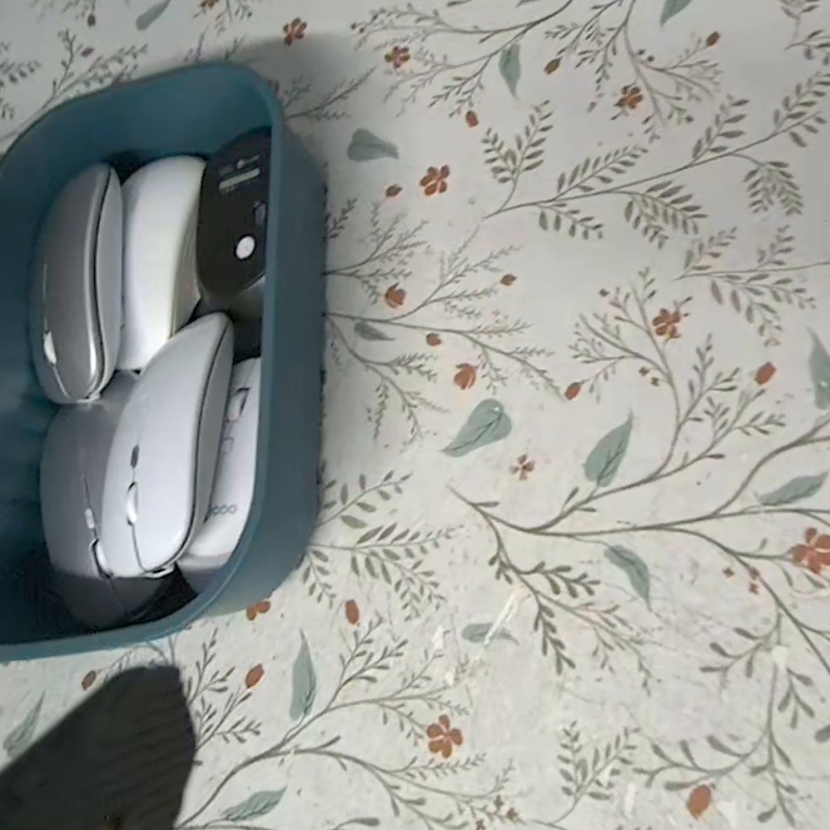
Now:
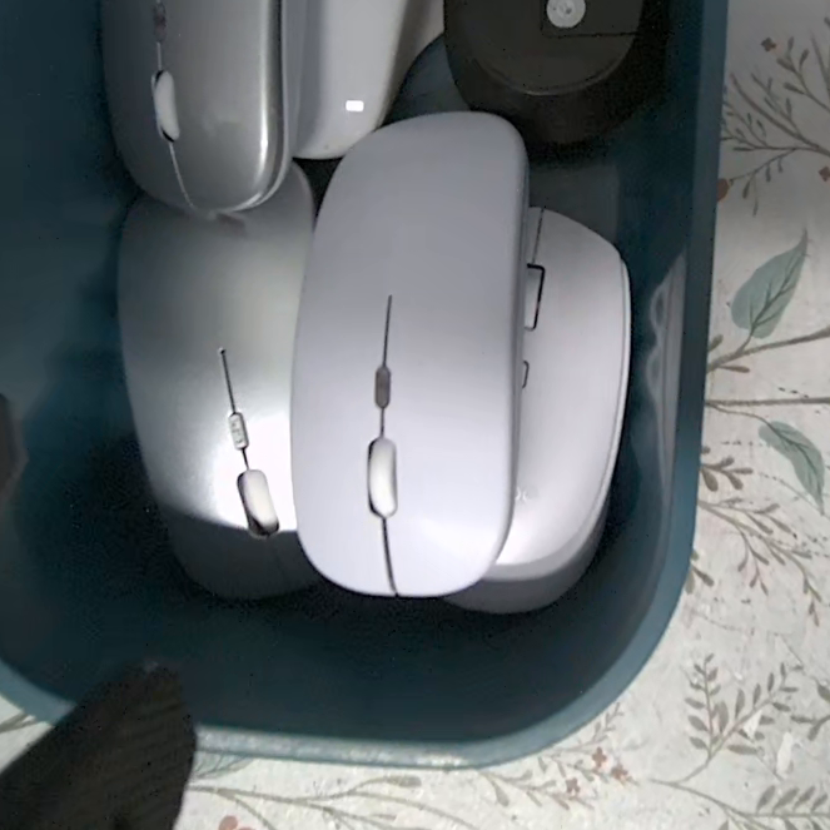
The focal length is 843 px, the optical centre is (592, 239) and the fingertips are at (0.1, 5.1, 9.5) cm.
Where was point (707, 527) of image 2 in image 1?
[569, 623]
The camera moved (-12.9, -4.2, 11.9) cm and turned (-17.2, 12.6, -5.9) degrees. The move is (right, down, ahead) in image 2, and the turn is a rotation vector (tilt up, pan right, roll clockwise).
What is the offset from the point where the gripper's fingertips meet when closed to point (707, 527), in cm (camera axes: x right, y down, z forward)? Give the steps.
Match in image 1: (569, 623)
Lens distortion: small
Without the rotation = (569, 623) rotated by (17.2, -12.6, 5.9) degrees = (363, 341)
Shift in x = 363 - 707 = -344 px
Pixels from centre = 363 - 592 = -229 px
Depth = (focal length * move right - pixels from centre * move ahead) / shift = (843 * (-12.9) - (-229) * 11.9) / (-344) = (-10874.7 - (-2725.1)) / (-344) = -8149.6 / (-344) = 23.7 cm
Right of the camera ~ 3.3 cm
Down from the camera ~ 7.6 cm
Offset = (right, down, depth) - fingertips = (3.3, 7.6, 23.7) - (0.1, 5.1, 9.5) = (3.2, 2.5, 14.2) cm
Between the fingers? no
